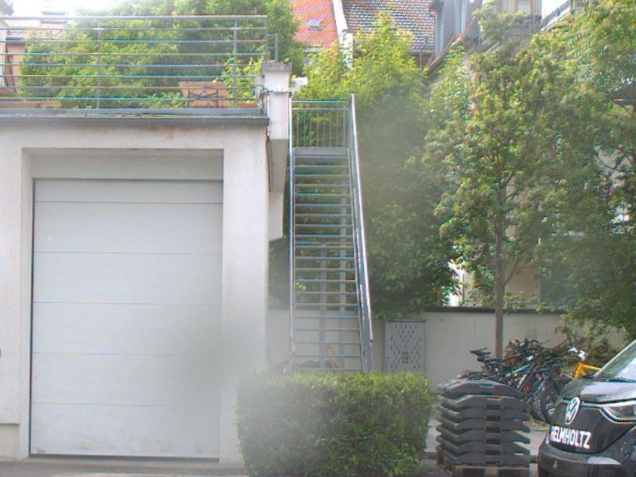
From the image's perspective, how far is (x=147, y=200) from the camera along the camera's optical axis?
15.4 meters

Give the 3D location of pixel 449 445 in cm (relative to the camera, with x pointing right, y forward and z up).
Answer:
(146, 1377, -221)

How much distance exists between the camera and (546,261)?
78.6 feet

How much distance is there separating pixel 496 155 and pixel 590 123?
236 centimetres

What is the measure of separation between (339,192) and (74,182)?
11009 millimetres

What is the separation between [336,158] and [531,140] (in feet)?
11.9

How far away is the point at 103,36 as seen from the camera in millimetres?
15085

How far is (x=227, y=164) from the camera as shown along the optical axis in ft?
48.5

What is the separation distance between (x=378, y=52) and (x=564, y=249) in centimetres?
563

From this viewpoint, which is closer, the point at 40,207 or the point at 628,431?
the point at 628,431

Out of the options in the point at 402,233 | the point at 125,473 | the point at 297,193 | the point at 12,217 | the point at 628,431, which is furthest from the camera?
the point at 402,233

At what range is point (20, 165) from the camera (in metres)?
14.7

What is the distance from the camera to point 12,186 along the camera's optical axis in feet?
48.1

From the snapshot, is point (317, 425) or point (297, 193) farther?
point (297, 193)

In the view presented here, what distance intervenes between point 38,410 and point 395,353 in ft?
37.3

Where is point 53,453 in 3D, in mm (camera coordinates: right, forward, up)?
(-3336, 15132, -2586)

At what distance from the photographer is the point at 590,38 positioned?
75.0 feet

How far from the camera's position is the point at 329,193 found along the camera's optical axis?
2187cm

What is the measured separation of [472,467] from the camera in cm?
1354

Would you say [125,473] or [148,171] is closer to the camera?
[125,473]

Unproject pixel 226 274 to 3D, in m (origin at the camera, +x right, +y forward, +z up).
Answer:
(-1.11, 14.73, -0.41)

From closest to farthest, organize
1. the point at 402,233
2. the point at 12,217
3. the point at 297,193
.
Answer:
the point at 12,217 → the point at 297,193 → the point at 402,233

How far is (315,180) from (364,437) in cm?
1347
